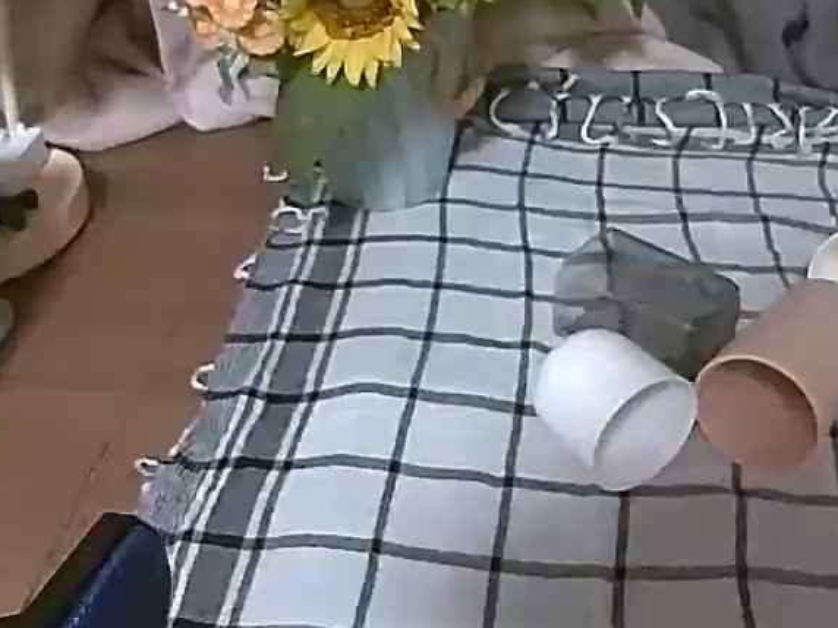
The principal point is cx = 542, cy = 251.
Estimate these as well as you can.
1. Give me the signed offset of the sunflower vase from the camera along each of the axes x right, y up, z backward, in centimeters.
-10.7, 9.3, -62.8
